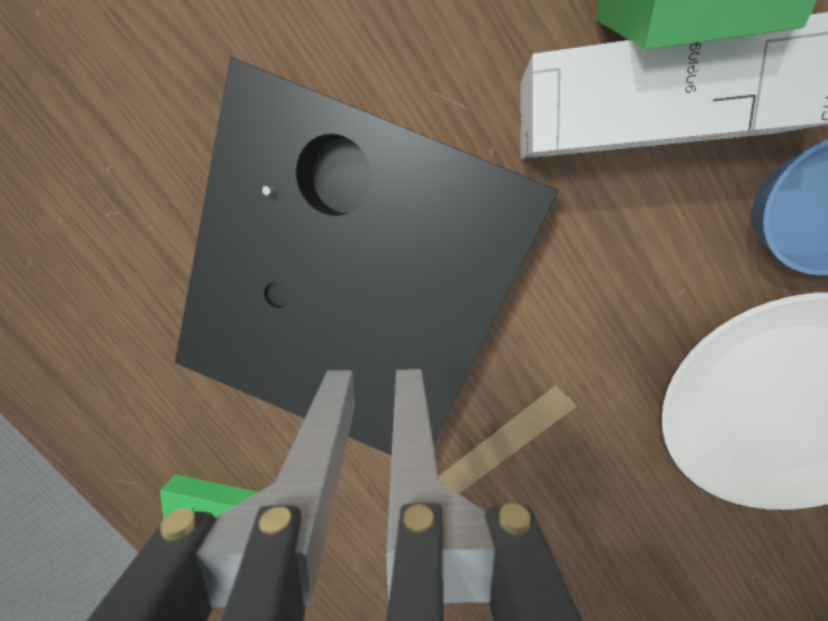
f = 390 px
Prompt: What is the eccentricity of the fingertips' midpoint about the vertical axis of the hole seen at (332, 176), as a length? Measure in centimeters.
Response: 7.9 centimeters

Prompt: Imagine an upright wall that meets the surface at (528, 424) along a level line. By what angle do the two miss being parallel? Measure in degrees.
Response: 90 degrees

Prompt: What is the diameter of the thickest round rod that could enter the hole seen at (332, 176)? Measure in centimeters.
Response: 4.3 centimeters

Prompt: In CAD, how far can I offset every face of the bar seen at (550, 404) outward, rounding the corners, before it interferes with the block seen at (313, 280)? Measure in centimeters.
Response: 2.9 centimeters

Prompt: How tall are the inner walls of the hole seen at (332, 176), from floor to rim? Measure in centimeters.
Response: 2.3 centimeters

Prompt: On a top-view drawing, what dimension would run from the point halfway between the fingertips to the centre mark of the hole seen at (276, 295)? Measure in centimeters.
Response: 9.4 centimeters

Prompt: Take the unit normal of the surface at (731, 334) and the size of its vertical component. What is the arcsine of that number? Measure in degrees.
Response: 65 degrees

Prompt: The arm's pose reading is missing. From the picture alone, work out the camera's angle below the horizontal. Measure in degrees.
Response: 70 degrees

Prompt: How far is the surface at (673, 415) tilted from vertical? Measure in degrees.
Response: 64 degrees

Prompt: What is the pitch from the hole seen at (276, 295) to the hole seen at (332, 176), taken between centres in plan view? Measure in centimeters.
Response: 8.1 centimeters

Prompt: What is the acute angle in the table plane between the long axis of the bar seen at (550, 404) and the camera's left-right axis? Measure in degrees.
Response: 48 degrees

